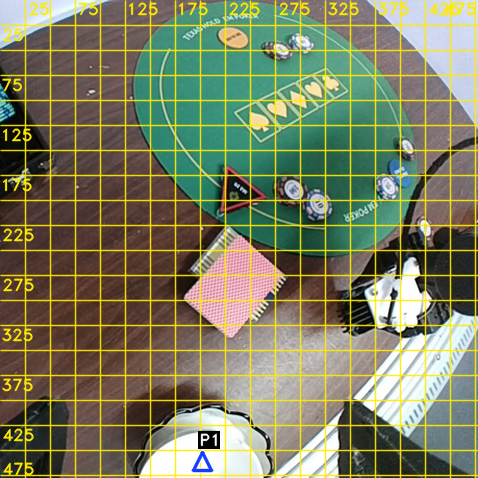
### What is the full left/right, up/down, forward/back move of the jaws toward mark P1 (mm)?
right by 4mm, down by 189mm, forward by 93mm

